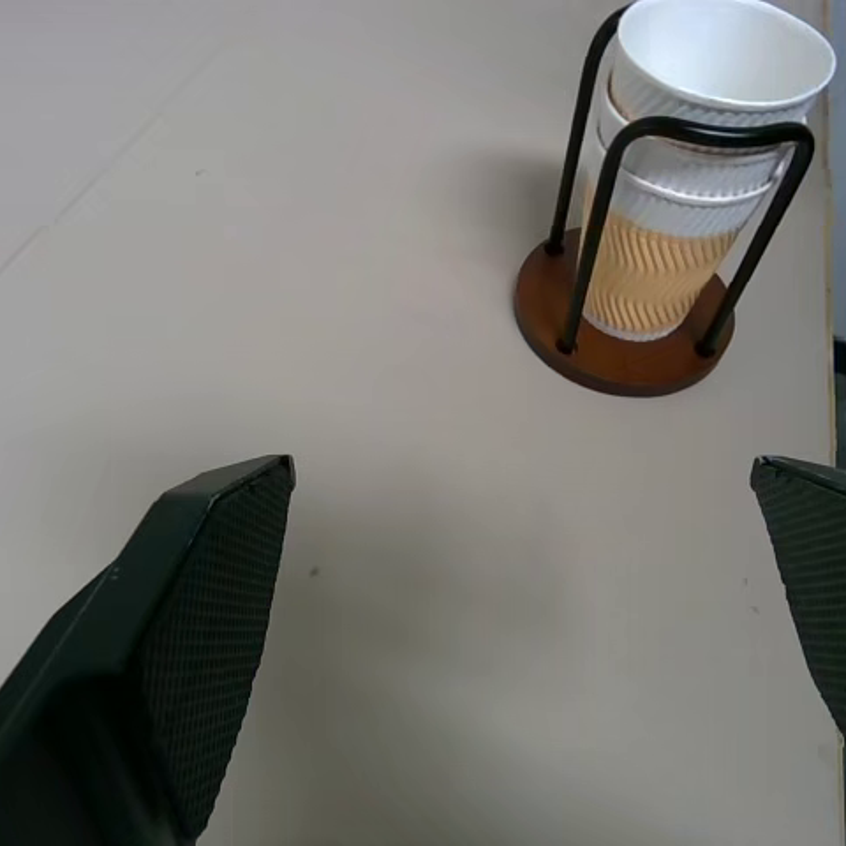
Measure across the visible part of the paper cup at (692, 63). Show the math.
Real size ~ 7.0 cm
Edge pixels: (614, 63), (834, 63)
Size in pixels = 834 - 614 = 220 px
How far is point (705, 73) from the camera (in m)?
0.26
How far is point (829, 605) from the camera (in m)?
0.08
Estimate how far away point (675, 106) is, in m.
0.22
